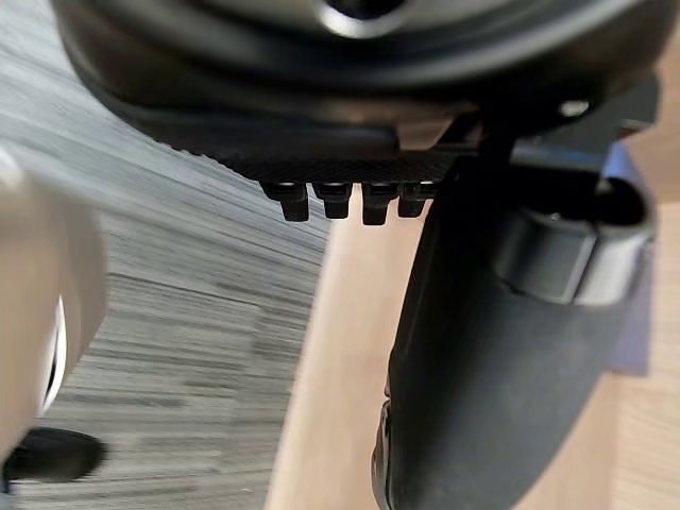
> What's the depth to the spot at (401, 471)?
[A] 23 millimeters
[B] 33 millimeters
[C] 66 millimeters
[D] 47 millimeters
C
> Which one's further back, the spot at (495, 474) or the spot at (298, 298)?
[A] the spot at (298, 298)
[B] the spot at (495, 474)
A
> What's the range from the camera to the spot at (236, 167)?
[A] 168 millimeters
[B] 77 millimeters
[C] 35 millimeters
B
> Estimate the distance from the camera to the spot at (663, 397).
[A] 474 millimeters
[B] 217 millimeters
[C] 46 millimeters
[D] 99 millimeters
A
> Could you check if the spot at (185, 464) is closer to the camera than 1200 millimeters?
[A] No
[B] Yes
B
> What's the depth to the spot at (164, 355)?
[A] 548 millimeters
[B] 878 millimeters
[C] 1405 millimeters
A
